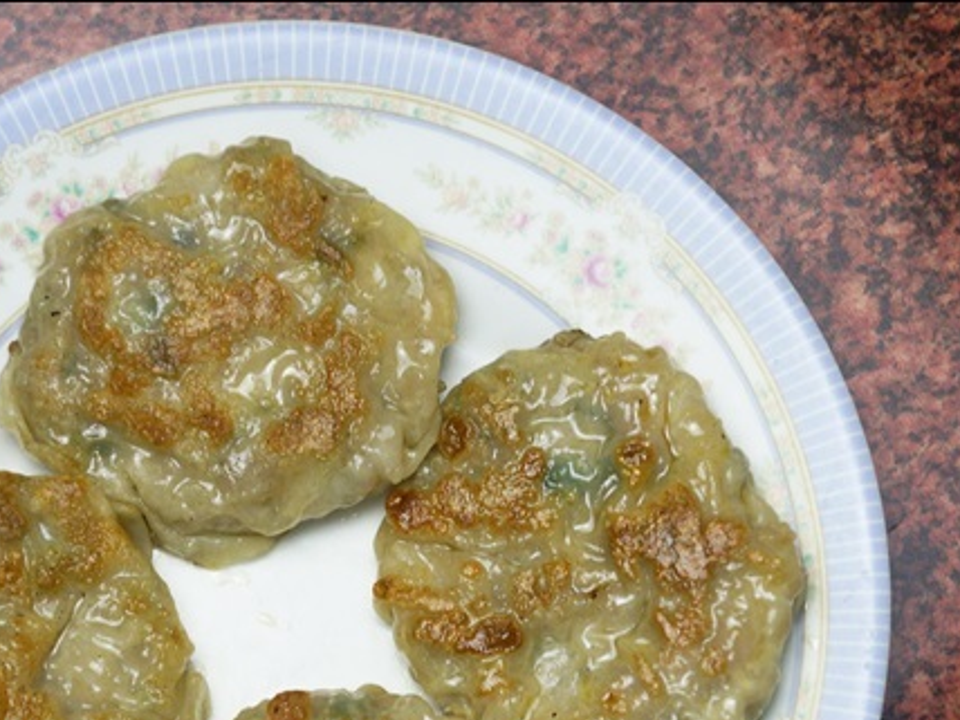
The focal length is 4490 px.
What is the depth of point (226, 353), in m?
0.924
